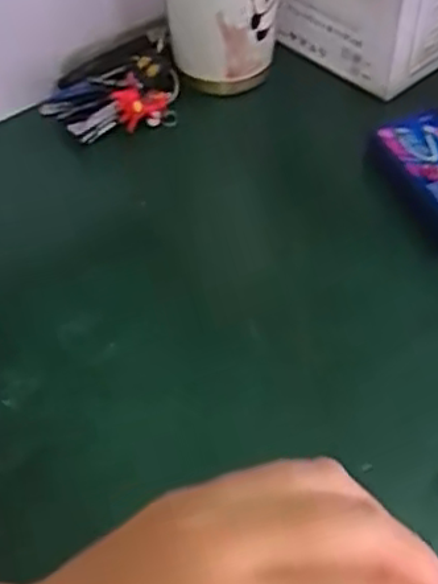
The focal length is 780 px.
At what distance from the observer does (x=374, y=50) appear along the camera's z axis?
51.3cm

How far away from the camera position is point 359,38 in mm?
502

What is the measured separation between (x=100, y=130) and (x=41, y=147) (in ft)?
0.129

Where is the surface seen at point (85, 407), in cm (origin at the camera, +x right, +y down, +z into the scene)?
(-6.4, 5.5, 36.5)

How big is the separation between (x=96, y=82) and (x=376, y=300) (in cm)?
23.2

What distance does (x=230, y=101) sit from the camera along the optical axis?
53.1cm

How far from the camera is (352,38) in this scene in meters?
0.500

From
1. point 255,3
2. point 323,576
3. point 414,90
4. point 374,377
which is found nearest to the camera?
point 323,576

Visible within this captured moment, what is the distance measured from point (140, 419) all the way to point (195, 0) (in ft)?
0.921

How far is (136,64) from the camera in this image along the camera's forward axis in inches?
19.66

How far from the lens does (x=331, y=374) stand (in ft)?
1.229

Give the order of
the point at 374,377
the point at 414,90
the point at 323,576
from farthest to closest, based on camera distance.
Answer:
the point at 414,90 > the point at 374,377 > the point at 323,576

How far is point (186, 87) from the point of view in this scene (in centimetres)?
51.4

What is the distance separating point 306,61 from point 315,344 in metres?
0.240

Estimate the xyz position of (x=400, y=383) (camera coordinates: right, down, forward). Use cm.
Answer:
(8.6, 4.4, 37.2)

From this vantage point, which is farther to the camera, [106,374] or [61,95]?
[61,95]

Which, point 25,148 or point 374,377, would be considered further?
point 25,148

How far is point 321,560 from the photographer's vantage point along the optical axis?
181 millimetres

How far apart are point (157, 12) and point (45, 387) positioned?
28.4 centimetres

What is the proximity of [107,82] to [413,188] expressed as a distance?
203mm

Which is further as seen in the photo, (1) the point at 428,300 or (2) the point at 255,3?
(2) the point at 255,3

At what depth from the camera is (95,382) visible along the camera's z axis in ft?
1.250

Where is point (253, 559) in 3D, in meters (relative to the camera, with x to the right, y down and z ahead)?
(0.008, 0.062, 0.177)
